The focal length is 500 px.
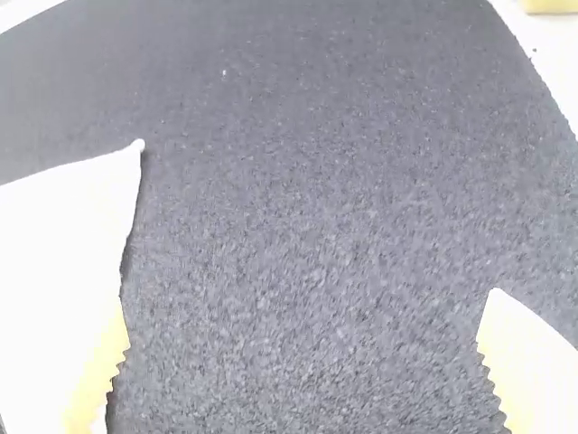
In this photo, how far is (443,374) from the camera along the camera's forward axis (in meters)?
0.219

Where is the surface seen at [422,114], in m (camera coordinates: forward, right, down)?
(0.322, 0.086, -0.076)

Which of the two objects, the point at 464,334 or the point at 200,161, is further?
the point at 200,161

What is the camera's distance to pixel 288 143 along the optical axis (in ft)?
1.086

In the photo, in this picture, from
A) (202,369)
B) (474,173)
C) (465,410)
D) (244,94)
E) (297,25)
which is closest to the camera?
(465,410)

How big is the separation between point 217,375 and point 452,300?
126 millimetres

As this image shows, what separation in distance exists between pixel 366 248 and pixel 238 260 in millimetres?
72

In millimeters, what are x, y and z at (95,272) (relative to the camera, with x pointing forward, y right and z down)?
(302, -131, 30)

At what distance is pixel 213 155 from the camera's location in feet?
1.118

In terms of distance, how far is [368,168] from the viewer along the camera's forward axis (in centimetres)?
30.3

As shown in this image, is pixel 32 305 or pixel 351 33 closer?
pixel 32 305

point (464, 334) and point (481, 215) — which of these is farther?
point (481, 215)

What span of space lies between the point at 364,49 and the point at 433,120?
4.03 inches

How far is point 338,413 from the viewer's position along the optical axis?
8.68 inches

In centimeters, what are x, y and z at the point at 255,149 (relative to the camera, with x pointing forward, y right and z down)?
(33.4, -2.7, -5.2)

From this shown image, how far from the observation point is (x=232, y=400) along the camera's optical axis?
0.770ft

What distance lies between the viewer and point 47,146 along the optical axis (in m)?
0.402

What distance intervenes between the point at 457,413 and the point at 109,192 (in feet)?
0.901

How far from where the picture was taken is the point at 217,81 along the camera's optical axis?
15.47 inches

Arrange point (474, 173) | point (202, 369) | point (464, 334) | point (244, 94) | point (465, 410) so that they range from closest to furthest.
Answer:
point (465, 410) → point (464, 334) → point (202, 369) → point (474, 173) → point (244, 94)

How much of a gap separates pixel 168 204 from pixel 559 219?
0.247m

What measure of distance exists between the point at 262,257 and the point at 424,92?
0.167 meters

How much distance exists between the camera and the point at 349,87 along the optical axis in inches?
13.90
